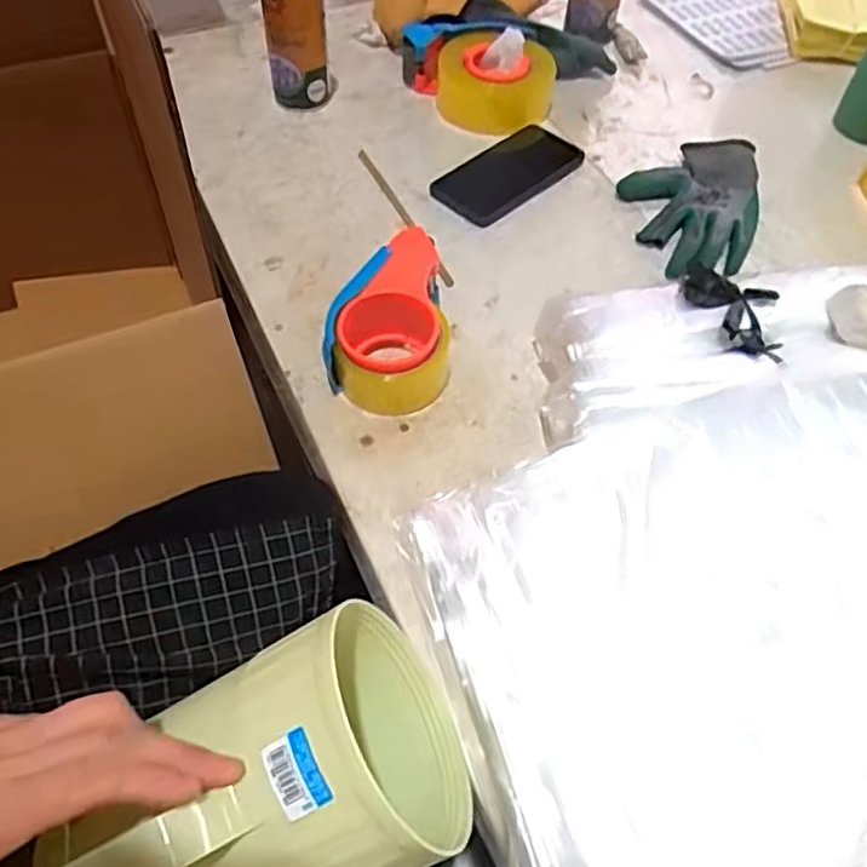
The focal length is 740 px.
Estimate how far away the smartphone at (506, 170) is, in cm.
77.8
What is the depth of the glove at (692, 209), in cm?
75.6
